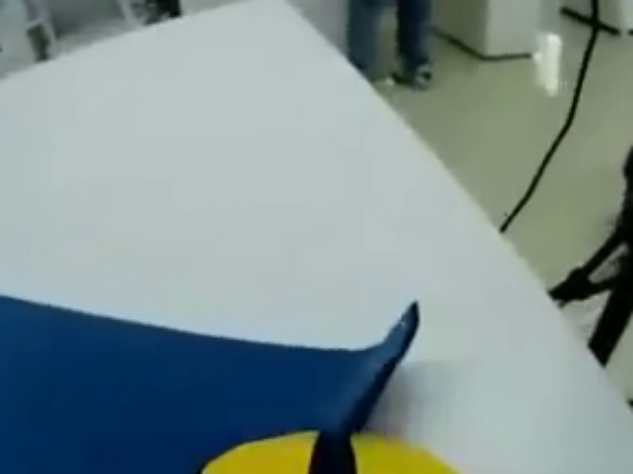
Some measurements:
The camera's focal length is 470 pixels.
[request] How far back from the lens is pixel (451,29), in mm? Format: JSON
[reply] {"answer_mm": 2624}
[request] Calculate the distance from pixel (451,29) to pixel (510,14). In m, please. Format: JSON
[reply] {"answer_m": 0.436}
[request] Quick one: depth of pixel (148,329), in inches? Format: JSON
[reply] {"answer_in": 8.6}
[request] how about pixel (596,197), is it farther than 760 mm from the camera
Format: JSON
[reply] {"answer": true}
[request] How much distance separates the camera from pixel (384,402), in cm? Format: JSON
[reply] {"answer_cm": 17.9}
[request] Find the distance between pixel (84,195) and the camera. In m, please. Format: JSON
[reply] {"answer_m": 0.343}
